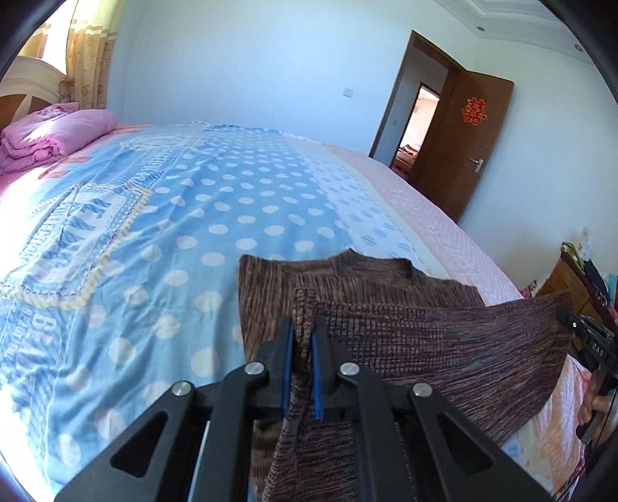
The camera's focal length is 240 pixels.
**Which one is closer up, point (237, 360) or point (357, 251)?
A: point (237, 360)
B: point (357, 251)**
A

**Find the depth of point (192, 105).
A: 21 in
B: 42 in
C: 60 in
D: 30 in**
C

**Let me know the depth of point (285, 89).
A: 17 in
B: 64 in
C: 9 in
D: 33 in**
B

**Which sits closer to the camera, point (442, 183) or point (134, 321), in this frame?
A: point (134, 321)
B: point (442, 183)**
A

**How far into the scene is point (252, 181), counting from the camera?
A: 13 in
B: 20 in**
B

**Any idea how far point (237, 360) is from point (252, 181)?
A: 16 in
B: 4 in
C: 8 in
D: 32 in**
A

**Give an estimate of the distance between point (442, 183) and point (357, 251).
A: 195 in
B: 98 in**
B

